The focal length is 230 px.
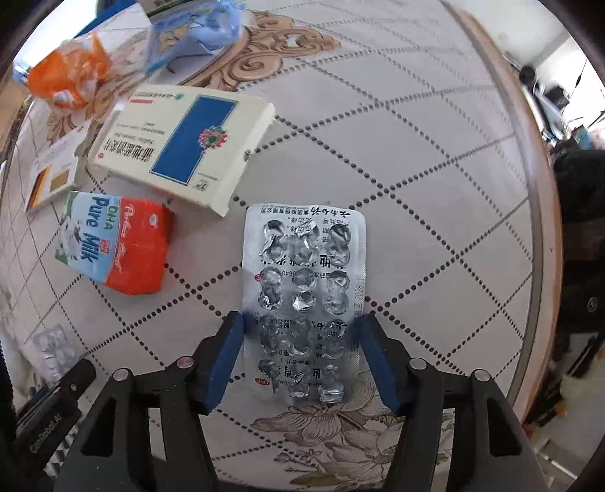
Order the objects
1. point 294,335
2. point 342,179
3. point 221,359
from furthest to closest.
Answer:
point 342,179 > point 294,335 > point 221,359

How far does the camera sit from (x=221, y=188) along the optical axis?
0.121m

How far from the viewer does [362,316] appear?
111mm

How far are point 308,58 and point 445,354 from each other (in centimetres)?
24.6

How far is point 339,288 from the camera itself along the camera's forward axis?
0.113m

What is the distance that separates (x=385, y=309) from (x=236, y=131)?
13.8 cm

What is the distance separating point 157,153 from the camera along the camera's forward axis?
0.121 meters

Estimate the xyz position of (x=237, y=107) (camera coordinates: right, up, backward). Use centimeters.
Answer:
(-3.9, 9.5, -12.2)

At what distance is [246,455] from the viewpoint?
122 millimetres

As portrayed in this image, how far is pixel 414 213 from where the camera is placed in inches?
5.18

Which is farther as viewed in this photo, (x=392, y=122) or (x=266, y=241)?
(x=392, y=122)

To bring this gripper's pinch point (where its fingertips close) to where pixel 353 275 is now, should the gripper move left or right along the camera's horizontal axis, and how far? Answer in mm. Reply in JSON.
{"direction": "right", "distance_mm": 25}

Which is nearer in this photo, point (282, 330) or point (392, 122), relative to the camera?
point (282, 330)

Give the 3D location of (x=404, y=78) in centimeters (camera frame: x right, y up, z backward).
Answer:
(8.7, 15.0, -13.8)

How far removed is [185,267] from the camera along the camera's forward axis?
129 millimetres

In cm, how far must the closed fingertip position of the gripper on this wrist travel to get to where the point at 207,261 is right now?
6.5

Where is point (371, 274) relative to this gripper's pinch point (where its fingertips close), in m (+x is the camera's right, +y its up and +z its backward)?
(0.040, 0.027, 0.000)

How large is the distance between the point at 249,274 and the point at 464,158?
174 millimetres

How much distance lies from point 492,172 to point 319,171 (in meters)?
0.148

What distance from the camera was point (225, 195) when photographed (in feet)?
0.415

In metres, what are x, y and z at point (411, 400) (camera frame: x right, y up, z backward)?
(0.034, -0.043, -0.055)

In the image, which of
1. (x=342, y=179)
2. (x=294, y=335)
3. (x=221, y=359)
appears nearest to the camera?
(x=221, y=359)

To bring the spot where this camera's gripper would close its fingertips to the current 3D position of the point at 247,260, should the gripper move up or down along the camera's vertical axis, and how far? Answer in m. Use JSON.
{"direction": "up", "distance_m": 0.035}

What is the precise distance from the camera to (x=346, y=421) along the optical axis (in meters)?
0.125

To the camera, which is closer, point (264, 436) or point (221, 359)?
point (221, 359)

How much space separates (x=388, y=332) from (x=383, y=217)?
2.73 inches

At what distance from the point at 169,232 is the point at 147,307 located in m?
0.052
